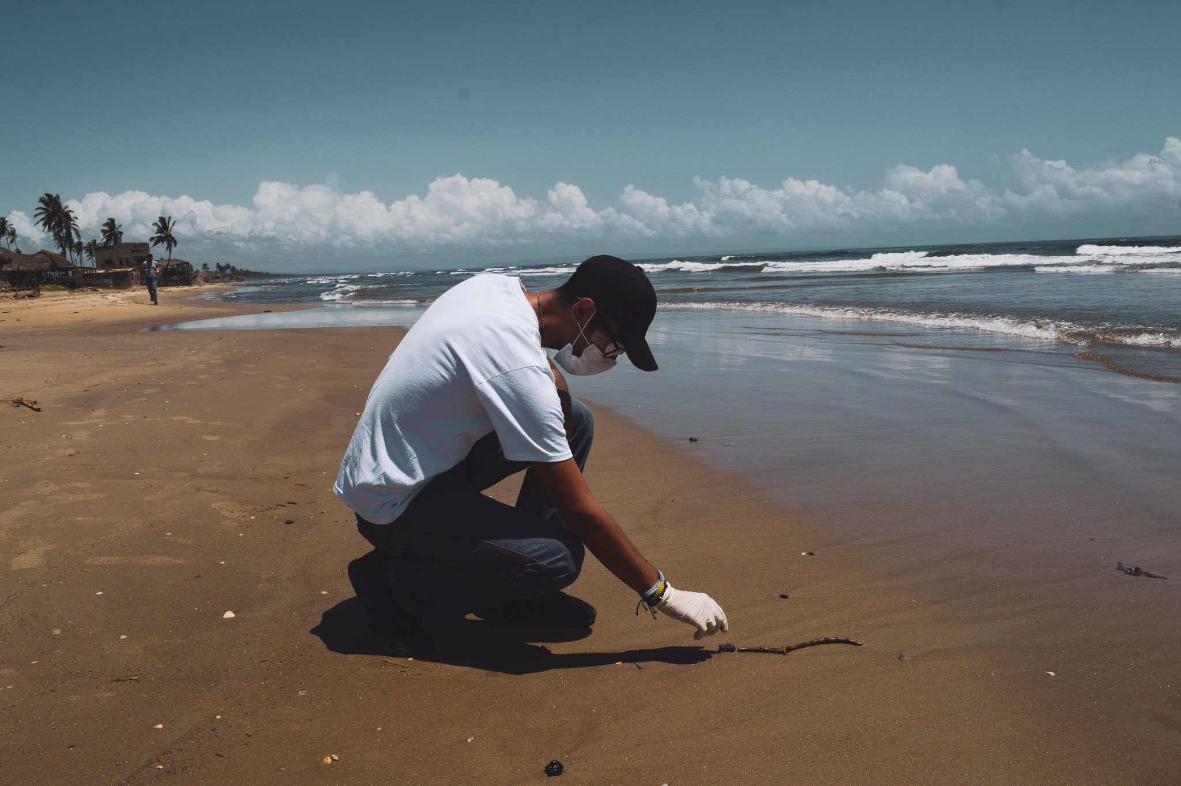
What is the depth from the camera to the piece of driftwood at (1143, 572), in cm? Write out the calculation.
Edges: (1116, 567), (1167, 578)
Physical span across the view ≈ 19.2 cm
Span in the image = √((1167 − 1116)² + (578 − 567)²) = 52 px
Focal length ≈ 750 px
Distance from the camera = focal length × physical span ÷ span in the image = 750 × 19.2 ÷ 52 = 276.9 cm
